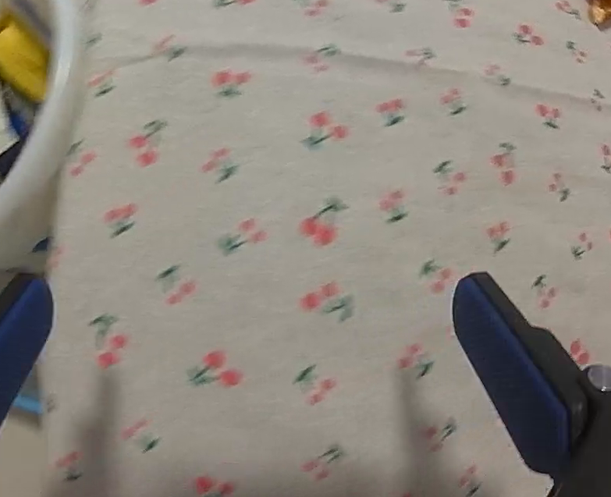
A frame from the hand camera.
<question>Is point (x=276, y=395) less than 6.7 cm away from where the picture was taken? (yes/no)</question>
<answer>No.</answer>
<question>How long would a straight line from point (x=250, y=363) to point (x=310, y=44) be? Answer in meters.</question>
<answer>Somewhere around 0.130 m.</answer>
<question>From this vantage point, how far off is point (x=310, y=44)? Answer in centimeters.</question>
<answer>18.9 cm, roughly.</answer>
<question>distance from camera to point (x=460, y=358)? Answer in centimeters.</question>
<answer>Close to 17.8 cm.</answer>
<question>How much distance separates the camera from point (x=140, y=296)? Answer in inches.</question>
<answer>Close to 6.6 in.</answer>
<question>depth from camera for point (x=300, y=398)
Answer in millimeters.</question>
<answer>Depth: 166 mm.</answer>
